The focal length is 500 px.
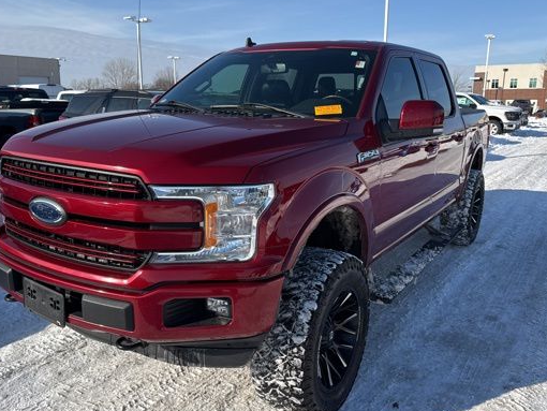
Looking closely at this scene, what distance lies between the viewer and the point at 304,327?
2357 millimetres

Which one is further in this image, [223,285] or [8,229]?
[8,229]

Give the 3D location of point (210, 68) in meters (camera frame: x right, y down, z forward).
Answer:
(-0.50, -1.09, 4.00)

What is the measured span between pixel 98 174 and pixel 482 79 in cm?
8514

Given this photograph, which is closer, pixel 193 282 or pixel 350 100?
pixel 193 282

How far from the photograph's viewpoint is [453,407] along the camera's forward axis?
9.07 ft

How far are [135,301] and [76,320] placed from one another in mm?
415

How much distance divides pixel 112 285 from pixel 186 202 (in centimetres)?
49

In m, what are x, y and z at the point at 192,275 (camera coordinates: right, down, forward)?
(-0.34, 0.29, 2.09)

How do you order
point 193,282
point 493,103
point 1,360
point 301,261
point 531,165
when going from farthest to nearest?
1. point 493,103
2. point 531,165
3. point 1,360
4. point 301,261
5. point 193,282

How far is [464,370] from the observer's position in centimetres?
312

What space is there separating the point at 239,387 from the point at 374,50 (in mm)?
2374

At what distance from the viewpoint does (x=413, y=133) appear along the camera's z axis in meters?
3.42

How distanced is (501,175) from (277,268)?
31.8ft

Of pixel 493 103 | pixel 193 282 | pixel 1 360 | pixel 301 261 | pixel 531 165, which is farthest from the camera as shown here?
pixel 493 103

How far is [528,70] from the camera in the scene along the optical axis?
76.3 meters

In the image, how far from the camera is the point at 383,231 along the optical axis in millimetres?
3391

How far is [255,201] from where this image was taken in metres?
2.14

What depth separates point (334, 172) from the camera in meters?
2.63

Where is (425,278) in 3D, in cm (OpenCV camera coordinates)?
(137, 66, 459)

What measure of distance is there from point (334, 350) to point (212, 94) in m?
1.95

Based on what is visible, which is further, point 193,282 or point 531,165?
point 531,165

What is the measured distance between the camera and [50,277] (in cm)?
235
